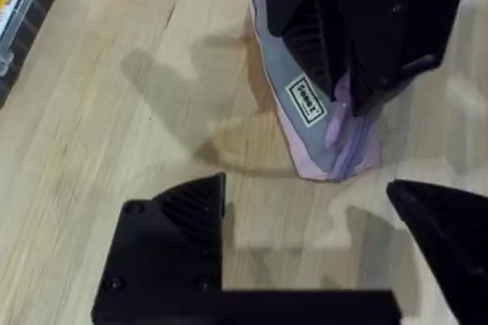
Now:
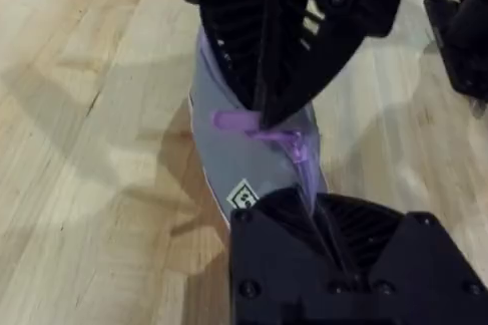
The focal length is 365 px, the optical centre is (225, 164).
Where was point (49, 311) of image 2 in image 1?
[144, 172]
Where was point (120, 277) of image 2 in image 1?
[190, 152]
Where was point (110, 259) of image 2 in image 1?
[183, 140]
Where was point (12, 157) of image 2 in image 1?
[115, 66]
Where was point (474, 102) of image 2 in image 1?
out of view
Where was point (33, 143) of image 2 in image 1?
[128, 54]
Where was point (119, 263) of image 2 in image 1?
[190, 143]
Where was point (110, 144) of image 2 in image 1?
[183, 51]
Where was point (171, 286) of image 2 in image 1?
[226, 160]
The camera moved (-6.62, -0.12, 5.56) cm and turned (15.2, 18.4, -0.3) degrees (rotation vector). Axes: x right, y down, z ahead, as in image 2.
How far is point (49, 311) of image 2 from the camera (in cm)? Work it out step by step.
In image 1: (144, 172)
Lens distortion: small
Without the rotation = (144, 172) rotated by (-15.2, -18.4, 0.3) degrees = (-2, 280)
Shift in x = -2 - 49 = -51 px
Pixels from centre = -2 - 225 = -227 px
Depth = (focal length · move right - pixels from centre · move ahead) / shift = (365 · (-6.62) - (-227) · 5.56) / (-51) = (-2416.3 - (-1262.12)) / (-51) = -1154.18 / (-51) = 22.6 cm
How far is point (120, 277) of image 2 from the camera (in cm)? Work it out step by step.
In image 1: (190, 152)
Lens distortion: small
Without the rotation = (190, 152) rotated by (-15.2, -18.4, 0.3) degrees = (60, 254)
Shift in x = 60 - 120 = -60 px
Pixels from centre = 60 - 225 = -165 px
Depth = (focal length · move right - pixels from centre · move ahead) / shift = (365 · (-6.62) - (-165) · 5.56) / (-60) = (-2416.3 - (-917.4)) / (-60) = -1498.9 / (-60) = 25.0 cm
